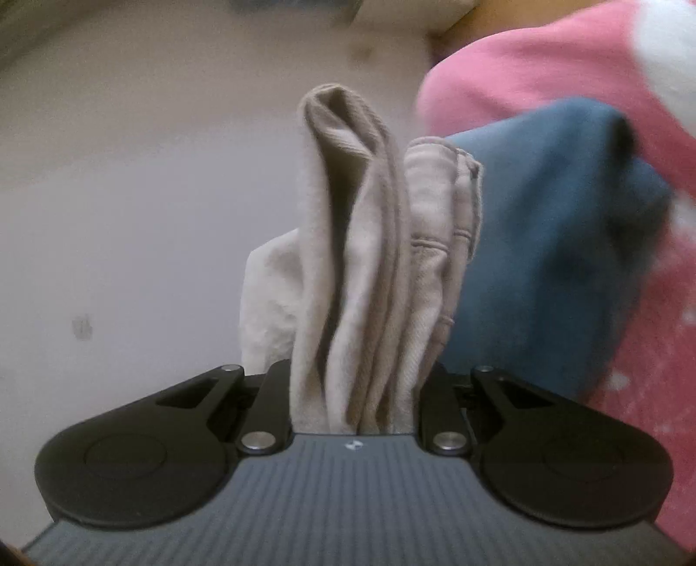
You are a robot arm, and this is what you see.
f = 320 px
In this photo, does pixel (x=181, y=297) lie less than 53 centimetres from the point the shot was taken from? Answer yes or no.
No
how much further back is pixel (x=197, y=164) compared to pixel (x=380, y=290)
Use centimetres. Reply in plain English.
Close to 82 centimetres.
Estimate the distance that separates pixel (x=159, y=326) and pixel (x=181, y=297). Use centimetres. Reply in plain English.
My estimate is 14 centimetres.
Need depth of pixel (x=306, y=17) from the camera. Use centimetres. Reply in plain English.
Close to 86 centimetres.
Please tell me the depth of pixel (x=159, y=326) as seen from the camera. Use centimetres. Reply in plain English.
Roughly 96 centimetres from the viewpoint.
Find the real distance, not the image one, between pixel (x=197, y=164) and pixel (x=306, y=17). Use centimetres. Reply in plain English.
roughly 64 centimetres
